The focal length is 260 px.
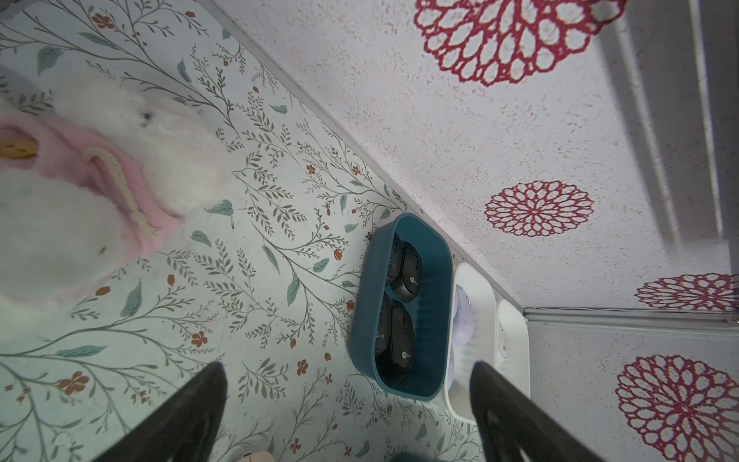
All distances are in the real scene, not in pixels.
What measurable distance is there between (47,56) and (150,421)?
34.3 cm

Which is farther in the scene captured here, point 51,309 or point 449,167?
point 449,167

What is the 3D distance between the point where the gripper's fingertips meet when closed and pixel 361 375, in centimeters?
31.9

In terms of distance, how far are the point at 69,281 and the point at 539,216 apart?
644 millimetres

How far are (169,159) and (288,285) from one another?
195 millimetres

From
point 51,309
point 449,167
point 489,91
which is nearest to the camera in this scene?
point 51,309

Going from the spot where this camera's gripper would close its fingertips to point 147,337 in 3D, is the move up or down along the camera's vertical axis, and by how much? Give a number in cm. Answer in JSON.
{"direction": "down", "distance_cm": 4.4}

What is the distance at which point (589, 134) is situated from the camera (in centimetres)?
36.2

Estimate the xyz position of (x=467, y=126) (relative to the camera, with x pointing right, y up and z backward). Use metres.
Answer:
(0.183, 0.153, -0.406)

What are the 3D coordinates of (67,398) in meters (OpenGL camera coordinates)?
(-0.226, -0.126, -0.204)

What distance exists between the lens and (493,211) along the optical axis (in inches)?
21.43

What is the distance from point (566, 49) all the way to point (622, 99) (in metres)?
0.101

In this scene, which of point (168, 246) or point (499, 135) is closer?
point (168, 246)

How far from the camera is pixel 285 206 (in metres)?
0.353

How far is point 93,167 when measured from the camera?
16.2 cm

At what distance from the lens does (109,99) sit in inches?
6.71

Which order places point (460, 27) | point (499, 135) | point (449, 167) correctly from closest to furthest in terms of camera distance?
point (460, 27)
point (499, 135)
point (449, 167)

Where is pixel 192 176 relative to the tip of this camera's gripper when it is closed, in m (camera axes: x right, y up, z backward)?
(-0.120, 0.088, -0.099)

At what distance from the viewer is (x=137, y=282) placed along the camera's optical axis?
0.798 ft

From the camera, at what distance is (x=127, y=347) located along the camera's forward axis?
0.230 metres

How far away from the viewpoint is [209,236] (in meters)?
0.289

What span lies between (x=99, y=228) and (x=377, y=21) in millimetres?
357

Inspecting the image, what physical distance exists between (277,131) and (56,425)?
0.344m

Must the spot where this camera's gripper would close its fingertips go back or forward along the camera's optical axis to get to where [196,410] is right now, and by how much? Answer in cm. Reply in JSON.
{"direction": "back", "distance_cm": 2.4}

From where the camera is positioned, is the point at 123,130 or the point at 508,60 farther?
the point at 508,60

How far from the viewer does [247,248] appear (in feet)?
1.024

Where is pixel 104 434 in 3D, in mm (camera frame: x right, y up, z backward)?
(-204, -160, -212)
